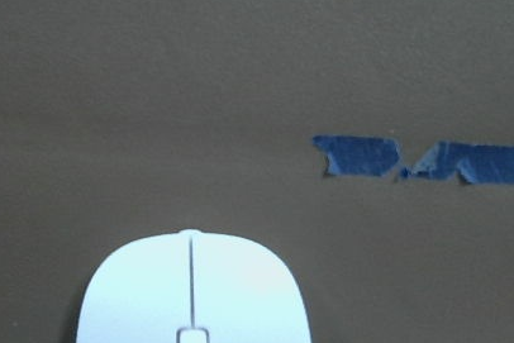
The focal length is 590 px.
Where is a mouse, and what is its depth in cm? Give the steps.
Location: (194, 336)
Opposite edges: (77, 328), (308, 328)
Apparent span = 308 − 77 = 231 px
True span ≈ 5.4 cm
Distance from the camera = focal length × true span / apparent span = 590 × 5.4 / 231 = 13.8 cm
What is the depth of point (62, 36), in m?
0.150
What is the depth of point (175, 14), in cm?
14.9
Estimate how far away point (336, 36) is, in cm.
14.8
